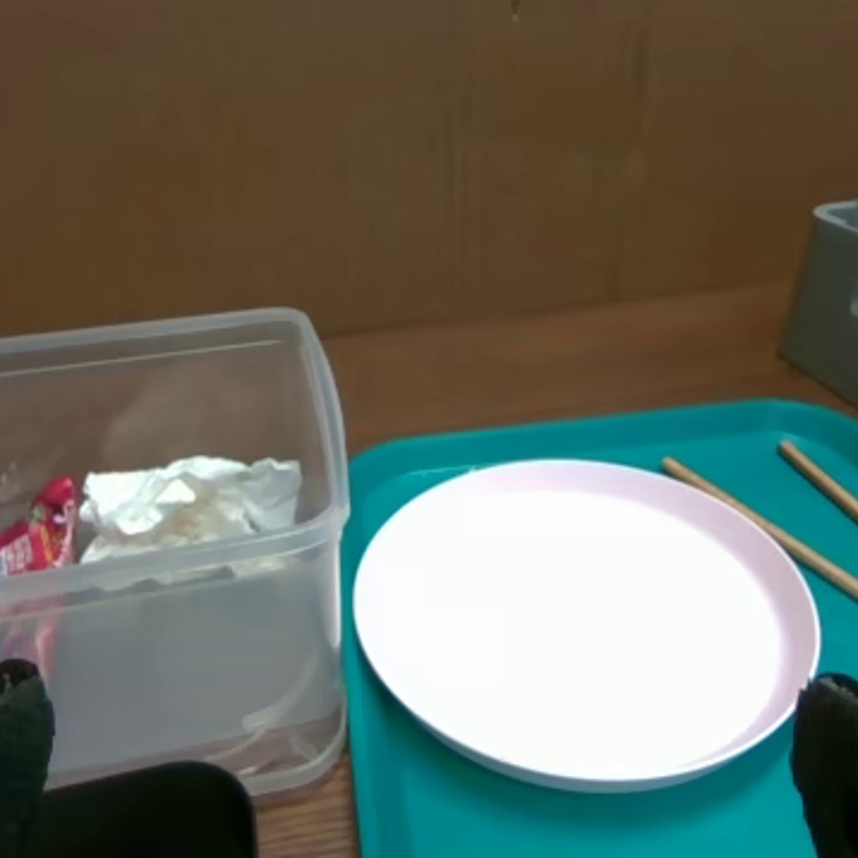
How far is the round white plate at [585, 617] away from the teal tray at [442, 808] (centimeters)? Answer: 10.6 cm
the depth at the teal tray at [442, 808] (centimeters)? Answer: 26.5 cm
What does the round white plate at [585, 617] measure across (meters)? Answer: 0.183 m
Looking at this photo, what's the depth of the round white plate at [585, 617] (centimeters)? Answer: 33.5 cm
